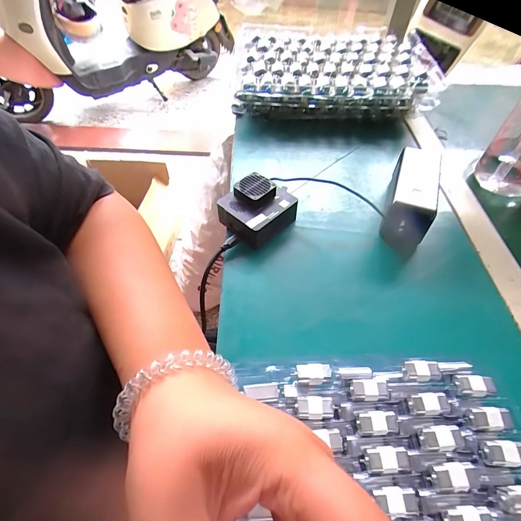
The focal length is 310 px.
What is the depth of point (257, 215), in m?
0.363
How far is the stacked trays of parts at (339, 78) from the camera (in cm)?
61.5
